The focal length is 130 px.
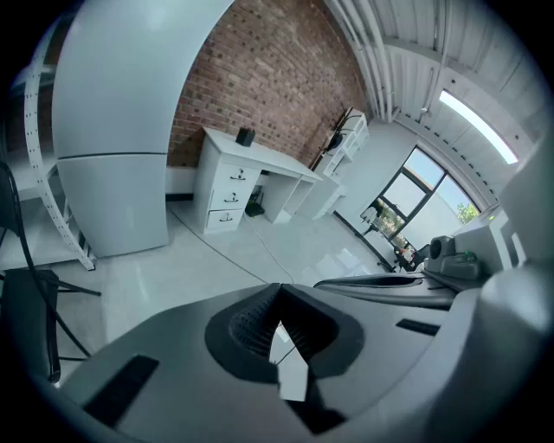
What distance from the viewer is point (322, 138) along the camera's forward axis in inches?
74.26

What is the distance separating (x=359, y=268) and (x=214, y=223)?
84.51 inches

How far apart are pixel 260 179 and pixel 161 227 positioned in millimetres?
1138

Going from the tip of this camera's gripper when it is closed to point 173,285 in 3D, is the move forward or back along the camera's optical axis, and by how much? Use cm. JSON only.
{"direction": "forward", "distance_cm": 51.6}

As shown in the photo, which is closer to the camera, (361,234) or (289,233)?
(289,233)

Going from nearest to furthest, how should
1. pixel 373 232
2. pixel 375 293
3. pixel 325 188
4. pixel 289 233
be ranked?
1. pixel 375 293
2. pixel 289 233
3. pixel 325 188
4. pixel 373 232

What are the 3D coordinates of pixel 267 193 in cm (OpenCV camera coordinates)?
(-14.5, -33.4, 161.8)

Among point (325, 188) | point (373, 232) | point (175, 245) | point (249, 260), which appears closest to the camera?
point (175, 245)

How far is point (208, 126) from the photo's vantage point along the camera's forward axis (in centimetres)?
88.2

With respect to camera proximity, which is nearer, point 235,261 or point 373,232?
point 235,261

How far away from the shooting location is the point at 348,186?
9.374 ft

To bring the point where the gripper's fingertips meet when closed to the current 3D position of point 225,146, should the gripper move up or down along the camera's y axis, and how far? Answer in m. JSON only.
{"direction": "up", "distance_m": 0.481}

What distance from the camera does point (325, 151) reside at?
164.2 centimetres

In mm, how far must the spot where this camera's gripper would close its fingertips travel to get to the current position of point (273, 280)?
1015

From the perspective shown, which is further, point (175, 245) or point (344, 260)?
point (344, 260)

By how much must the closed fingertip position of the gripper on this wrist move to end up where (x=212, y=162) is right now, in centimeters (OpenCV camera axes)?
(-43.3, -42.5, 64.0)

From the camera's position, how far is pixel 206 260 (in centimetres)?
87.0

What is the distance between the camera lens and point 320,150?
2.090 m

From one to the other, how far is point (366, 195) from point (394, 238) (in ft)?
4.073

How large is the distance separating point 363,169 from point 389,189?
791 millimetres

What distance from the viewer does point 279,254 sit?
1.275 m

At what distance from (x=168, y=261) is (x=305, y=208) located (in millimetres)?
2034

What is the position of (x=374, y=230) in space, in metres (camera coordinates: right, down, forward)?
(2.237, 0.252, 2.657)

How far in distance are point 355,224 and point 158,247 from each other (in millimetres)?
3455

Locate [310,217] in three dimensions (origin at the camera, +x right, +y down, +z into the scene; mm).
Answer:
(555, -40, 2251)

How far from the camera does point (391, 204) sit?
2.504 m

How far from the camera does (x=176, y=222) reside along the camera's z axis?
94.2cm
